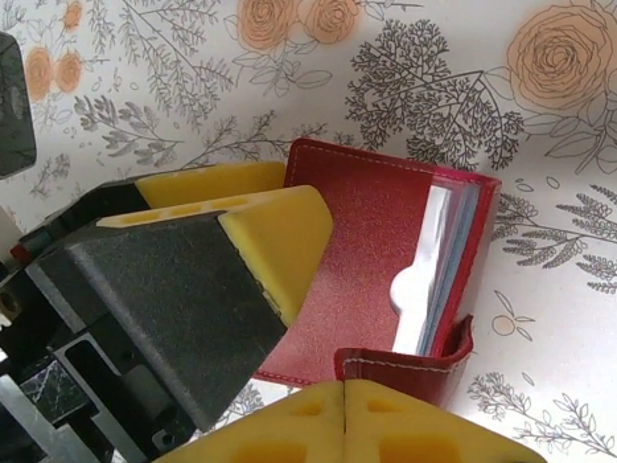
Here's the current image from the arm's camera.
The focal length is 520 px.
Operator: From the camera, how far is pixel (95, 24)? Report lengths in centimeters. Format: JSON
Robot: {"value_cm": 34.3}
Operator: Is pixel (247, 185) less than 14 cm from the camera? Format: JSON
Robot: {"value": false}
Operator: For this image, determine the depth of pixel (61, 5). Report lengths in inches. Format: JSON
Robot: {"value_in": 14.4}
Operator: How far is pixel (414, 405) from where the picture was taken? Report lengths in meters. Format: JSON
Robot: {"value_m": 0.080}
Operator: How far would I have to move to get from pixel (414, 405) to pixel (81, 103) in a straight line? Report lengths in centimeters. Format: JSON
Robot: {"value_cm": 34.2}
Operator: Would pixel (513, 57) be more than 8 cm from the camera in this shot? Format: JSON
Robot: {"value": true}
